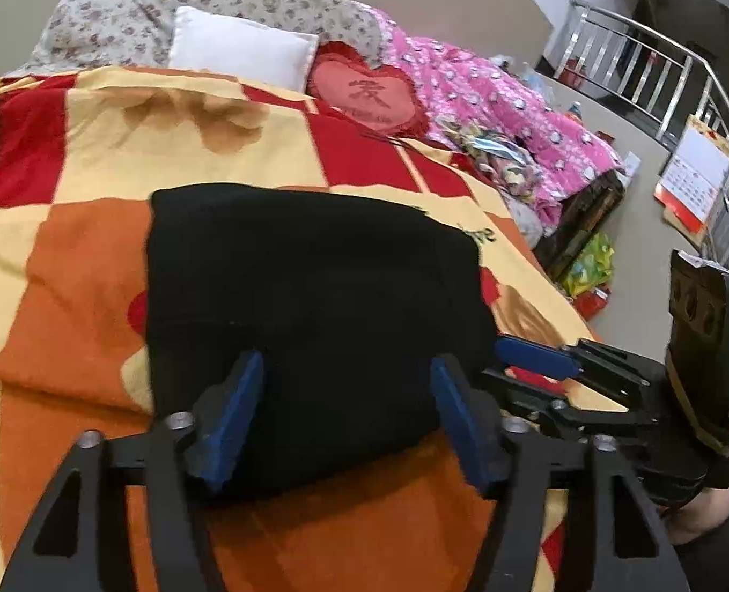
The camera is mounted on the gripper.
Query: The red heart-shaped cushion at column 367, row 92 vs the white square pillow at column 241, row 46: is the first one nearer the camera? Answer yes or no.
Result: no
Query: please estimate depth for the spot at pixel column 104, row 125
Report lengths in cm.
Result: 19.2 cm
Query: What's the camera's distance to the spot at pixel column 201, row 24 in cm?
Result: 53.0 cm
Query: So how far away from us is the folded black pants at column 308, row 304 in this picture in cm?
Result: 13.9 cm
